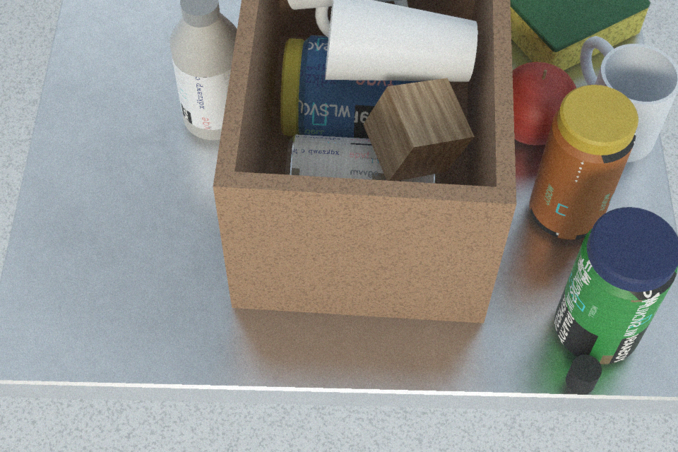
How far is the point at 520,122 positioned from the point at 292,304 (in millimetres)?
247

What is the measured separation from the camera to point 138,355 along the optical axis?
82.3 cm

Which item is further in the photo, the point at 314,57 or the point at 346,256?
the point at 314,57

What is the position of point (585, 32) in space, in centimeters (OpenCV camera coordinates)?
(22.1, -17.3, 95.2)

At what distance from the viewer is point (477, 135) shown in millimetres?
853

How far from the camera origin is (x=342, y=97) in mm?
862

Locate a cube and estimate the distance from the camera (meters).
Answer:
(417, 129), 0.780 meters

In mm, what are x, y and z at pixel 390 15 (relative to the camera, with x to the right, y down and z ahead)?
(38, -157, 793)

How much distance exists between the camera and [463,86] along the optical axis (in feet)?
3.171

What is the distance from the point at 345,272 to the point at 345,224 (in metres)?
0.066

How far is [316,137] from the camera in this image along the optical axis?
86.0cm

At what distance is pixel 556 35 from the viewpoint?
3.118 ft

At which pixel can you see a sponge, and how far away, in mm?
(572,26), 956 mm

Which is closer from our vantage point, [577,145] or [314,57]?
[577,145]

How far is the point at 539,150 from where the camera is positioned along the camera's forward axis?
3.059 feet

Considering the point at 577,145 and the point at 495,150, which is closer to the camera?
the point at 495,150

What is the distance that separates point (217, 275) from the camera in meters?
0.862

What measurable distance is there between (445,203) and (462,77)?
0.150m

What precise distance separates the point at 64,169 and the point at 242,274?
218 mm
